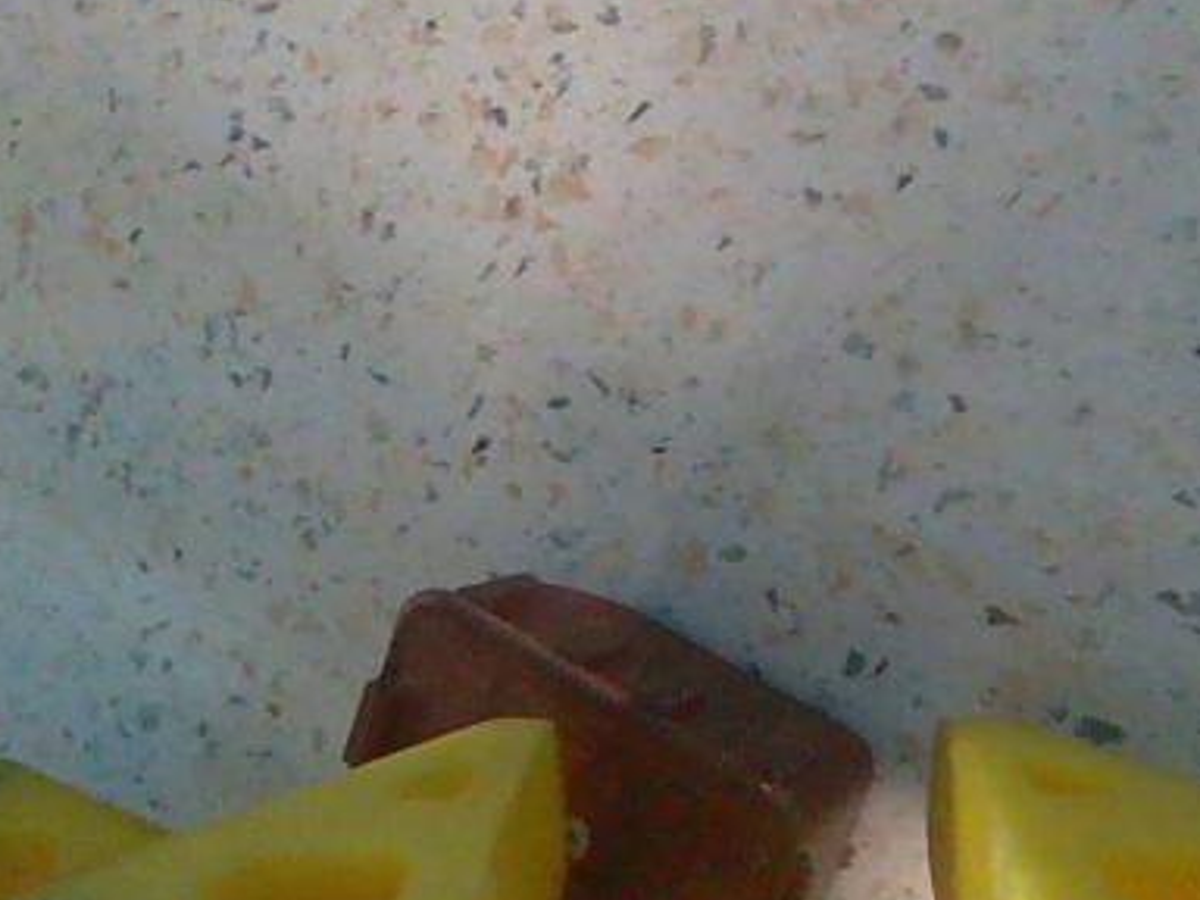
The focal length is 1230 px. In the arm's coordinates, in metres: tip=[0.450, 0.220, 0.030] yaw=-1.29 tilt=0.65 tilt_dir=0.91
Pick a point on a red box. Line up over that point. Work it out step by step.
Red box: at (710, 789)
Going straight down, the gripper lands at: (744, 779)
Gap right in the image ~ -0.002 m
Gap up in the image ~ 0.000 m
Image right, in the arm's axes = (cos(yaw), sin(yaw)) = (cos(-1.29), sin(-1.29)) = (0.277, -0.961)
Image up, in the arm's axes = (-sin(yaw), cos(yaw)) = (0.961, 0.277)
Move = gap right * image right + gap up * image up = -0.002 * (0.277, -0.961) + 0.000 * (0.961, 0.277) = (-0.001, 0.002) m
Target = tip + move = (0.450, 0.220) + (-0.001, 0.002) = (0.449, 0.222) m
Distance to move = sqrt((-0.001)**2 + 0.002**2) = 0.002 m
Lined up already (within 0.02 m)? 0.002 < 0.02, so yes
